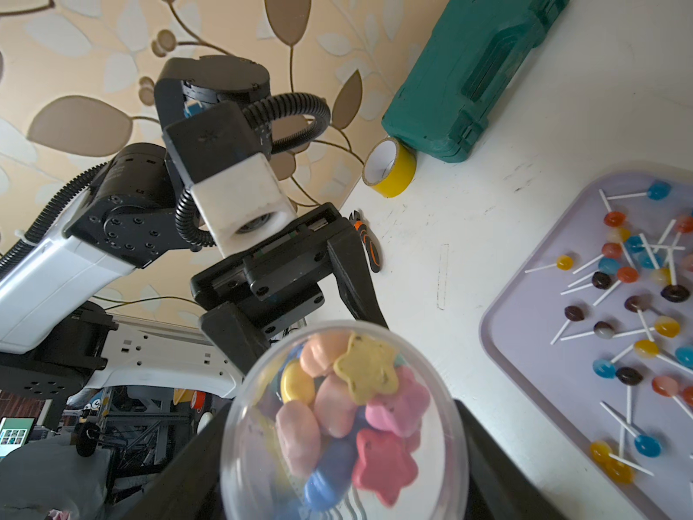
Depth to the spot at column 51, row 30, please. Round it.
16 inches.
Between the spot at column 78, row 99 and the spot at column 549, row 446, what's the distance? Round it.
30 inches.
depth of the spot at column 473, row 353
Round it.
14 inches.
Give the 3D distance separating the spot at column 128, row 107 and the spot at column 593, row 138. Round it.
27 inches.
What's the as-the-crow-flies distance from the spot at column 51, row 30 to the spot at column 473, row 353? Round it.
28 inches.
